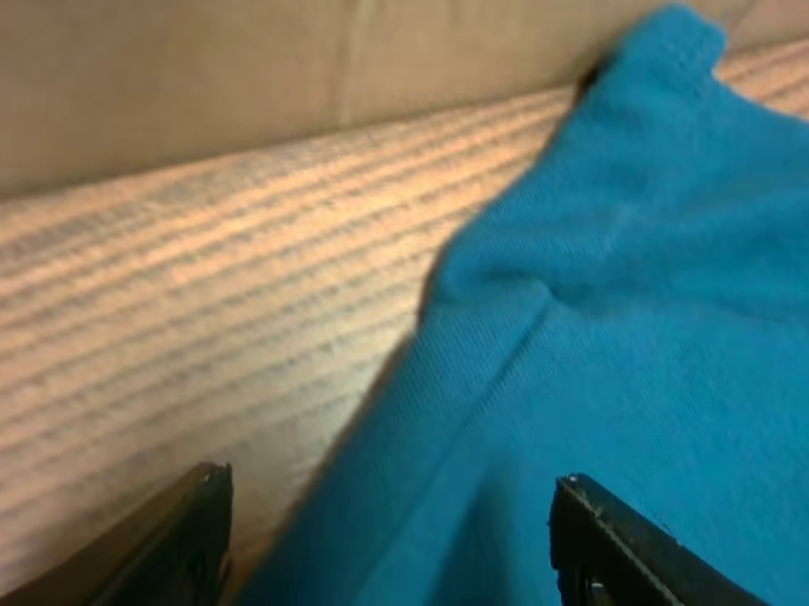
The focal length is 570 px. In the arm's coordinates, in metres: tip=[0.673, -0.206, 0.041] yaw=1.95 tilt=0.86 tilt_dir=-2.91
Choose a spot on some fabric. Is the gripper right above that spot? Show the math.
Fabric: at (681, 343)
Where the gripper would land: (374, 500)
Offset right in the image ≈ 0.075 m
Offset up in the image ≈ 0.037 m
Image right, in the arm's axes = (cos(yaw), sin(yaw)) = (cos(1.95), sin(1.95)) = (-0.370, 0.929)
Image up, in the arm's axes = (-sin(yaw), cos(yaw)) = (-0.929, -0.370)
Move = offset right × image right + offset up × image up = 0.075 × (-0.370, 0.929) + 0.037 × (-0.929, -0.370) = (-0.062, 0.056) m
Goal = tip + move = (0.673, -0.206) + (-0.062, 0.056) = (0.611, -0.150) m
Distance to move = √((-0.062)² + 0.056²) = 0.084 m
Lined up (within 0.02 m)? 0.084 ≥ 0.02, so no
